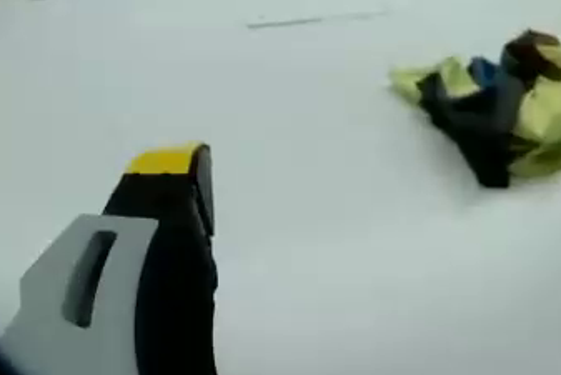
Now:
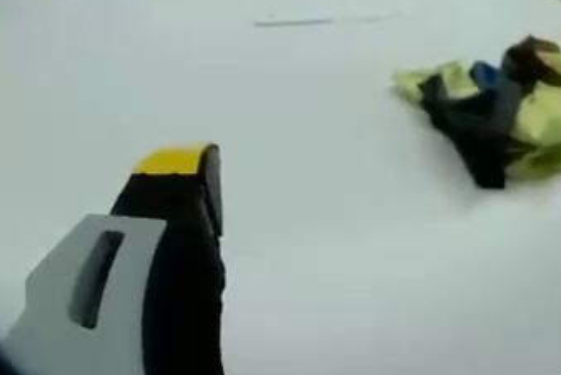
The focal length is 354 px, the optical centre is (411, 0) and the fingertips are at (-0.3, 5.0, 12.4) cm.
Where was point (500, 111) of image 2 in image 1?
[502, 108]
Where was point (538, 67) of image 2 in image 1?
[539, 62]
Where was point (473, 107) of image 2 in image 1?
[474, 105]
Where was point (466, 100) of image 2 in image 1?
[466, 99]
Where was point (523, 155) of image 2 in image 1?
[526, 153]
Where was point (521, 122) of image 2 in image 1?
[524, 119]
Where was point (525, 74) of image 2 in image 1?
[525, 69]
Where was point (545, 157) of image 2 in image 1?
[548, 154]
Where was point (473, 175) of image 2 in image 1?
[476, 174]
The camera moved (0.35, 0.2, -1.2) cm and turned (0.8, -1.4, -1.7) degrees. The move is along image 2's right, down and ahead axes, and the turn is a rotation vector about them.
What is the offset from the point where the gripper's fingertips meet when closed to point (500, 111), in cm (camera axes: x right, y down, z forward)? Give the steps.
Match in image 1: (502, 108)
Lens distortion: small
With the camera's turn undone = (502, 108) rotated by (-0.8, 1.4, 1.7) degrees = (508, 117)
Parallax in x = 508 - 500 = 8 px, too small to triangulate
Depth ~ 30.4 cm
Right of the camera ~ 8.1 cm
Down from the camera ~ 10.1 cm
From the fingertips = (right, down, depth) - fingertips = (8.1, 10.1, 30.4) - (-0.3, 5.0, 12.4) = (8.4, 5.1, 18.0) cm
If I closed now, would that point be between the fingertips? no
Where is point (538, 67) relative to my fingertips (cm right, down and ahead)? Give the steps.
Match in image 1: (539, 62)
Lens distortion: small
With the camera's turn undone = (539, 62) rotated by (-0.8, 1.4, 1.7) degrees = (547, 72)
Parallax in x = 547 - 538 = 9 px, too small to triangulate
Depth ~ 35.6 cm
Right of the camera ~ 13.5 cm
Down from the camera ~ 7.1 cm
From the fingertips = (right, down, depth) - fingertips = (13.5, 7.1, 35.6) - (-0.3, 5.0, 12.4) = (13.8, 2.1, 23.2) cm
If I closed now, would that point be between the fingertips? no
